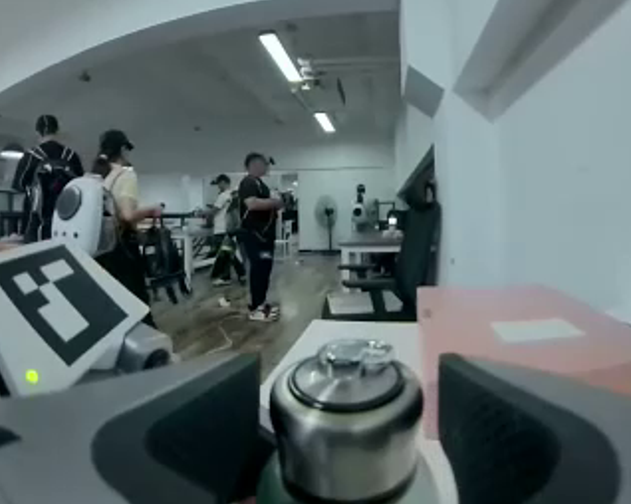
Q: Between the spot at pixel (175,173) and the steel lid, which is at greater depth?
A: The spot at pixel (175,173).
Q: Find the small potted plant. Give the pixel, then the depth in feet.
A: Not found.
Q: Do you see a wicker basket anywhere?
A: No.
